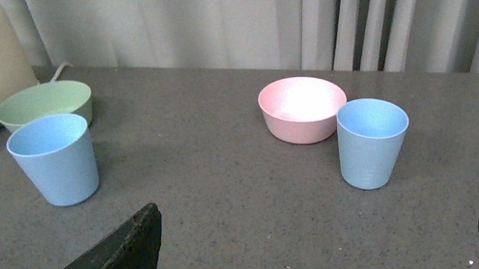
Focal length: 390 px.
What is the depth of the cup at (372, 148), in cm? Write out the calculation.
Actual size ≈ 10.3 cm
Opposite edges: (372, 98), (372, 188)
Size in the image = 188 - 98 = 90 px
Distance from the camera = focal length * actual size / size in the image = 390 * 10.3 / 90 = 44.6 cm
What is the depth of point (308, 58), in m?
0.69
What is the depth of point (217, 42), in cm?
70.9
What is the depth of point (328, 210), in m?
0.41
